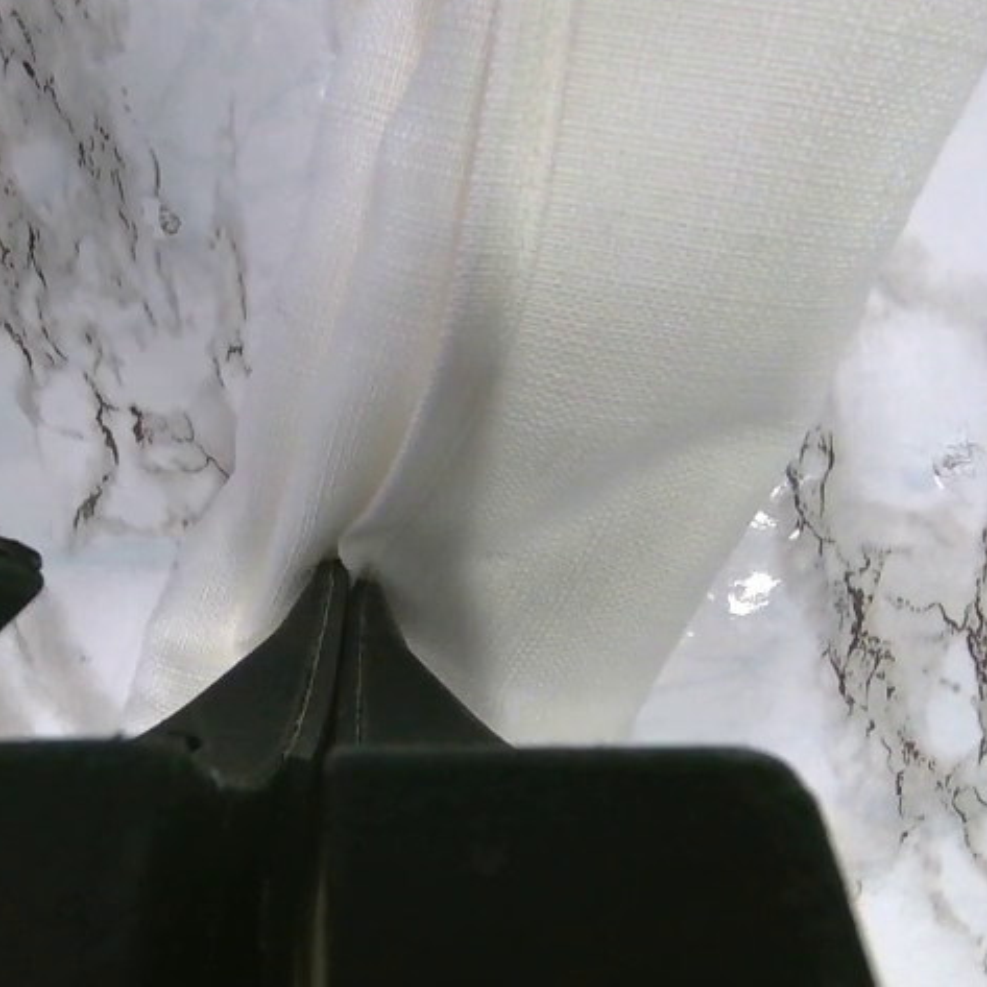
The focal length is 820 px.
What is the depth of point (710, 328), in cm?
13.1
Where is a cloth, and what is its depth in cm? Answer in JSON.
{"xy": [606, 213], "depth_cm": 12.8}
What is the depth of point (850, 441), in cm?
13.8
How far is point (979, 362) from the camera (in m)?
0.13
